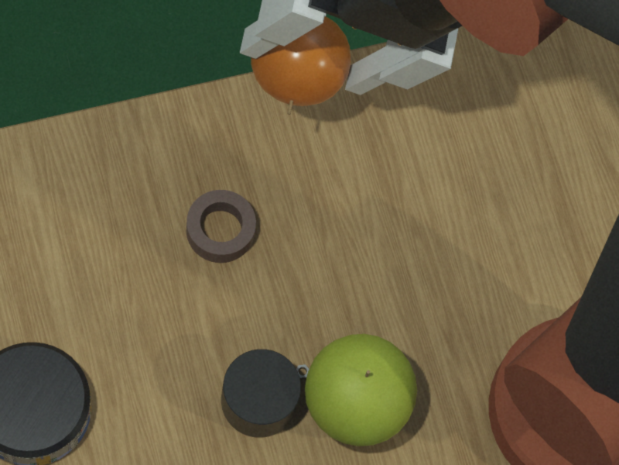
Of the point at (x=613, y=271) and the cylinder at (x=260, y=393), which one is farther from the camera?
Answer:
The cylinder at (x=260, y=393).
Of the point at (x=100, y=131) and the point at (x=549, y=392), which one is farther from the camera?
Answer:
The point at (x=100, y=131).
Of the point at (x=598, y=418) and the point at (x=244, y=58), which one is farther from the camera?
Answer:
The point at (x=244, y=58).
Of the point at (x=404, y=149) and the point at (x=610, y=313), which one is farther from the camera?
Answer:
The point at (x=404, y=149).
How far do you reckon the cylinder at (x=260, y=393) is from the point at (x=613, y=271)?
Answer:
0.34 meters.
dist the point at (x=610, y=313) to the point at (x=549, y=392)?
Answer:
0.13 meters.
